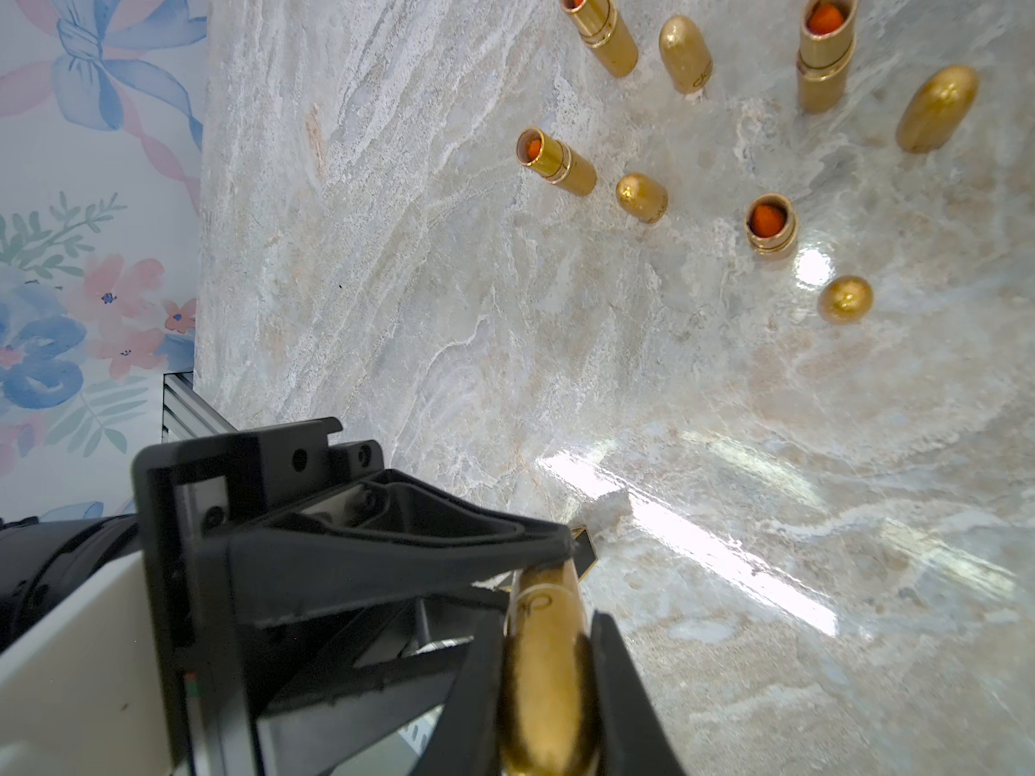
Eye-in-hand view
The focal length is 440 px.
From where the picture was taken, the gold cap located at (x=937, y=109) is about 6.1 in away.
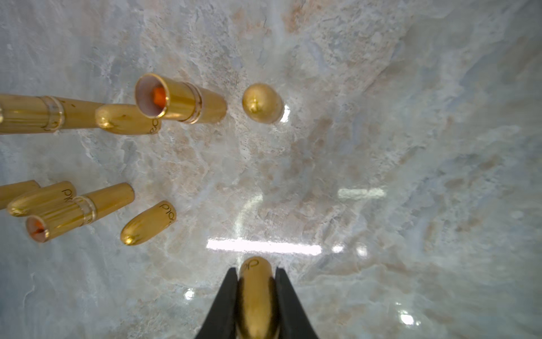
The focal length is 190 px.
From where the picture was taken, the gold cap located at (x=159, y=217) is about 5.6 in away.
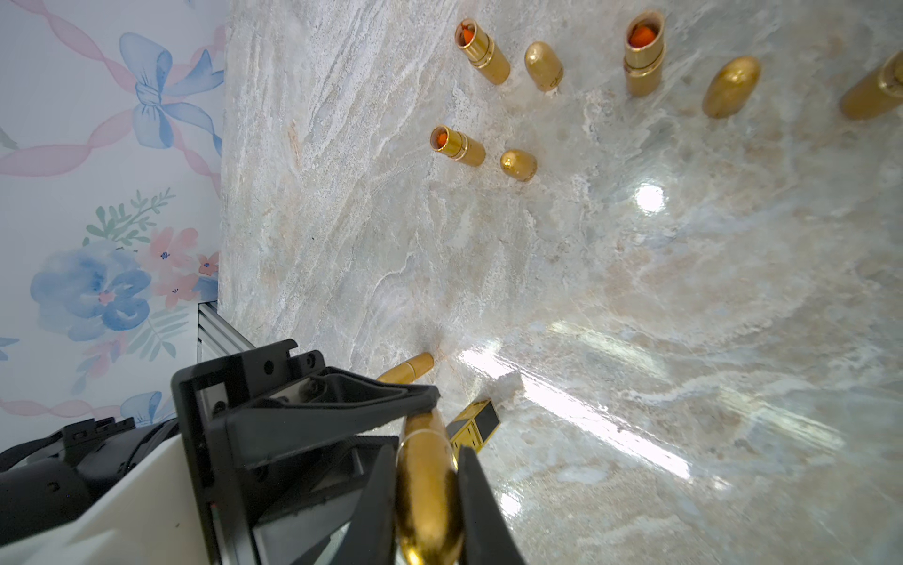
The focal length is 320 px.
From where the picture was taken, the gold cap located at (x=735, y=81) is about 6.1 in away.
